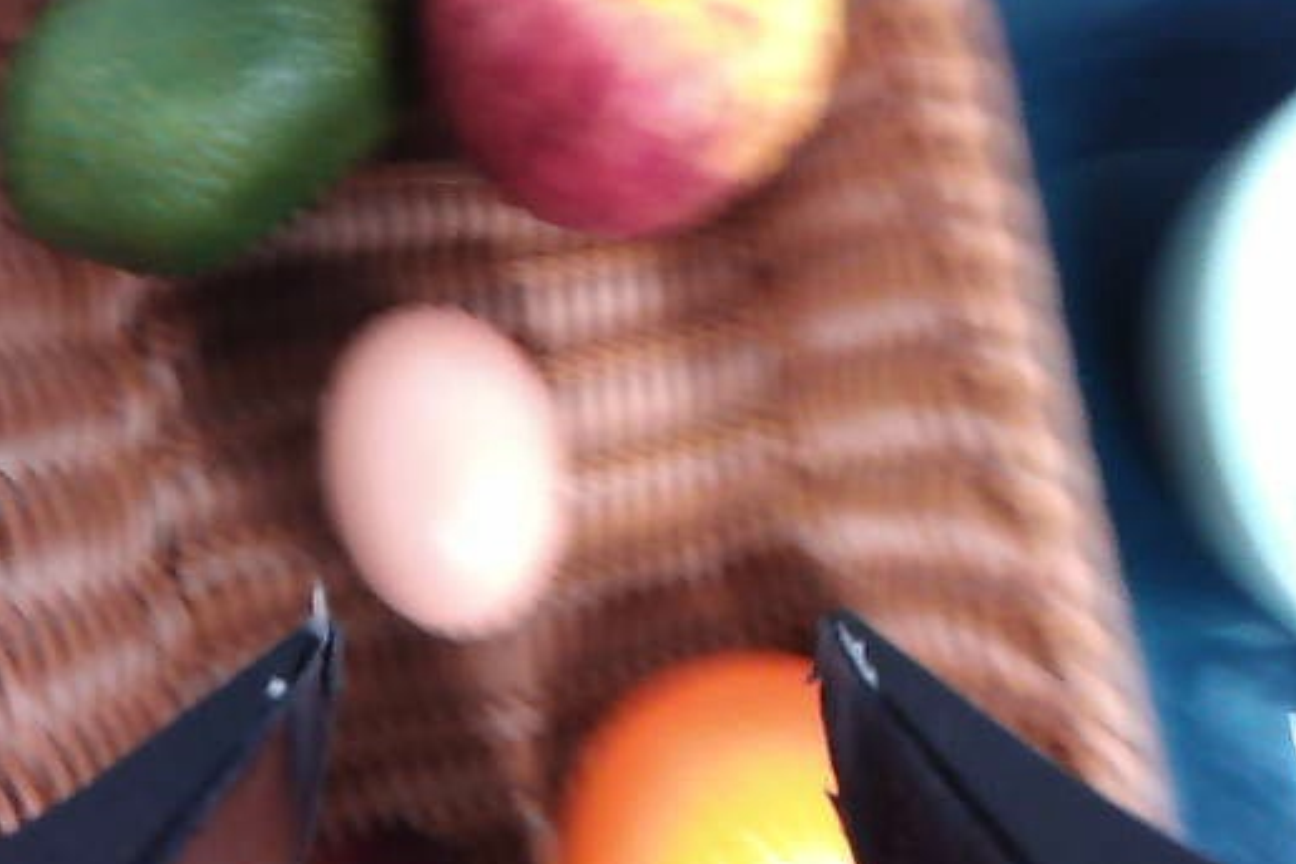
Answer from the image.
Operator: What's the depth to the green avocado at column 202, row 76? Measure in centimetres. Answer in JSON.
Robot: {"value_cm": 18.2}
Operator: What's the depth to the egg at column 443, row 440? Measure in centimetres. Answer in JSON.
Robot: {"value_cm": 20.0}
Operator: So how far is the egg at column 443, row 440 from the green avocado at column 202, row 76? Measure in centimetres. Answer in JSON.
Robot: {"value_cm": 7.1}
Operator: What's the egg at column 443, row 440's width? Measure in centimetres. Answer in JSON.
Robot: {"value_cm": 4.4}
